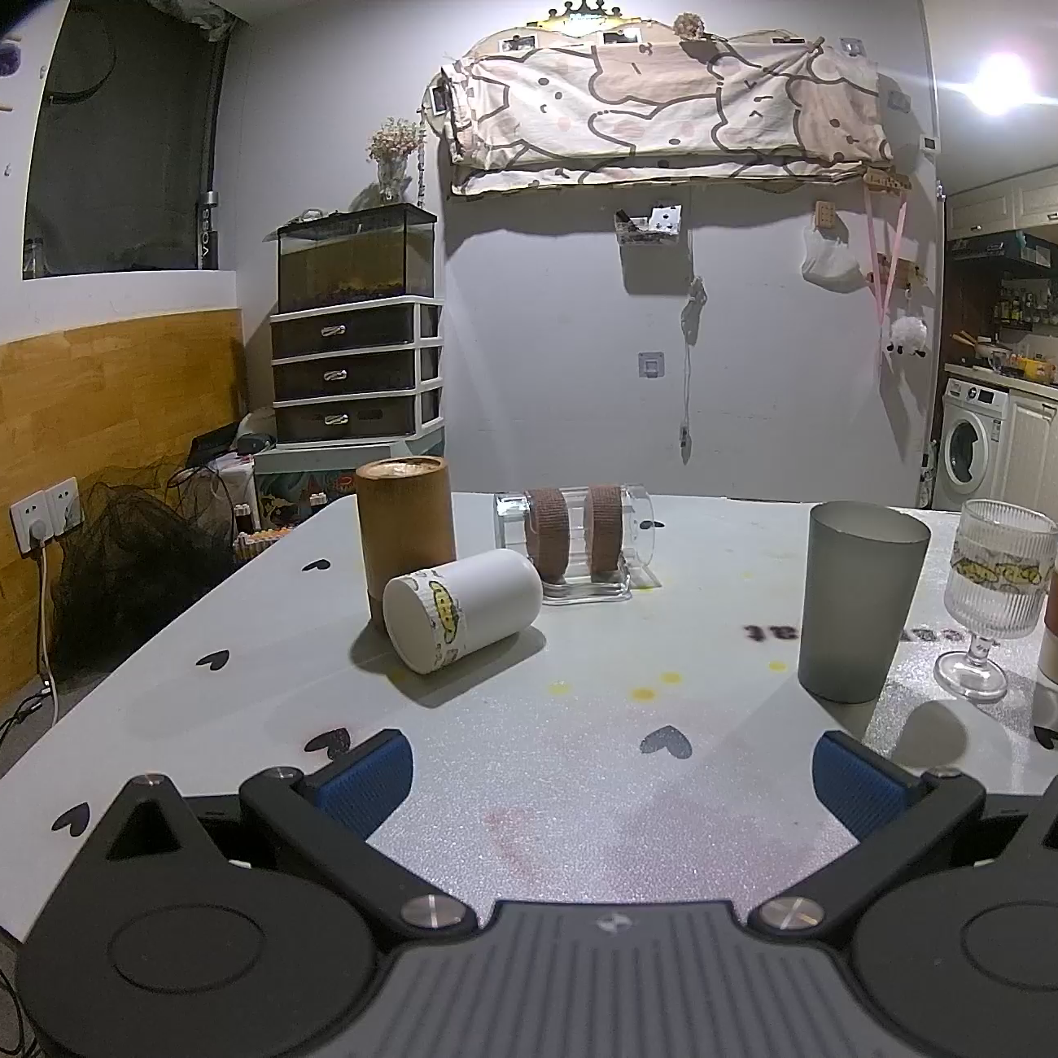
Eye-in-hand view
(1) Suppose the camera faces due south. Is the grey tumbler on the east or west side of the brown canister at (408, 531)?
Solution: West.
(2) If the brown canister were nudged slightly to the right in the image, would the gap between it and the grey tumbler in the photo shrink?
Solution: Yes.
